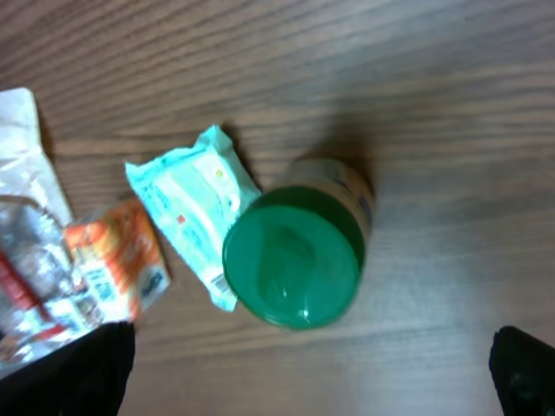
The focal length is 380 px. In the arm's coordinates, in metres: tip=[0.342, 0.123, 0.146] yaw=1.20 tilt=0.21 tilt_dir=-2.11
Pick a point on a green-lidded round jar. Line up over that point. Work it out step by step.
Green-lidded round jar: at (297, 237)
Where the gripper would land: (350, 217)
Offset right in the image ≈ -0.021 m
Offset up in the image ≈ -0.006 m
Image right, in the arm's axes = (cos(yaw), sin(yaw)) = (cos(1.20), sin(1.20)) = (0.362, 0.932)
Image up, in the arm's axes = (-sin(yaw), cos(yaw)) = (-0.932, 0.362)
Move = offset right × image right + offset up × image up = -0.021 × (0.362, 0.932) + (-0.006) × (-0.932, 0.362) = (-0.002, -0.022) m
Goal = tip + move = (0.342, 0.123) + (-0.002, -0.022) = (0.340, 0.101) m
Distance to move = √((-0.002)² + (-0.022)²) = 0.022 m
Already lined up (within 0.02 m)? 0.022 ≥ 0.02, so no
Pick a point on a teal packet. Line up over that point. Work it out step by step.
Teal packet: at (194, 188)
Where the gripper would land: (350, 217)
Offset right in the image ≈ -0.101 m
Offset up in the image ≈ -0.009 m (measured in the arm's xy plane; from this camera angle, the point appears above the landing spot)
Image right, in the arm's axes = (cos(yaw), sin(yaw)) = (cos(1.20), sin(1.20)) = (0.362, 0.932)
Image up, in the arm's axes = (-sin(yaw), cos(yaw)) = (-0.932, 0.362)
Move = offset right × image right + offset up × image up = -0.101 × (0.362, 0.932) + (-0.009) × (-0.932, 0.362) = (-0.028, -0.097) m
Goal = tip + move = (0.342, 0.123) + (-0.028, -0.097) = (0.314, 0.026) m
Distance to move = √((-0.028)² + (-0.097)²) = 0.101 m
Already lined up (within 0.02 m)? 0.101 ≥ 0.02, so no
